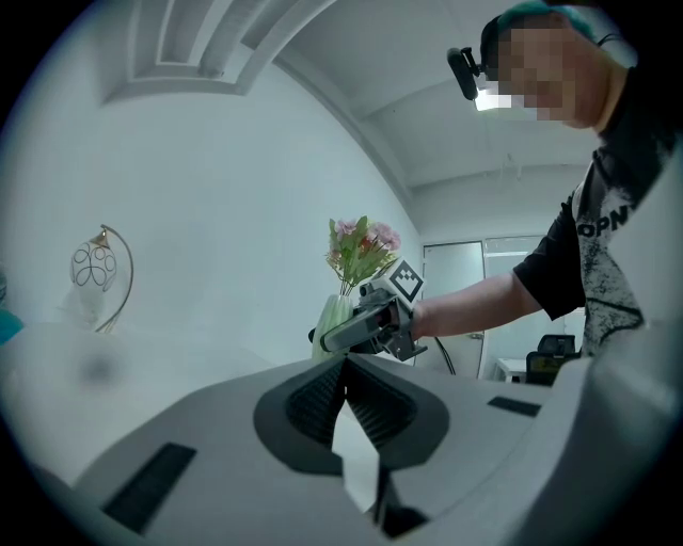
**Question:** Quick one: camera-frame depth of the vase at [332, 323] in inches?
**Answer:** 8.5 in

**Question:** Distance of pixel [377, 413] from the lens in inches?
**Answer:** 2.8 in

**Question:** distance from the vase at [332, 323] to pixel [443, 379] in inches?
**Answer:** 6.5 in

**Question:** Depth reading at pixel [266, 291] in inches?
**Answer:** 25.3 in

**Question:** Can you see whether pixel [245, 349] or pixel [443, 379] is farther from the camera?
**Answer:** pixel [245, 349]

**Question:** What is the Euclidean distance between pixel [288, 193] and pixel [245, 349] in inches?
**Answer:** 28.9 in

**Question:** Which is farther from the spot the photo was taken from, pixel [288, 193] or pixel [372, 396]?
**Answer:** pixel [288, 193]

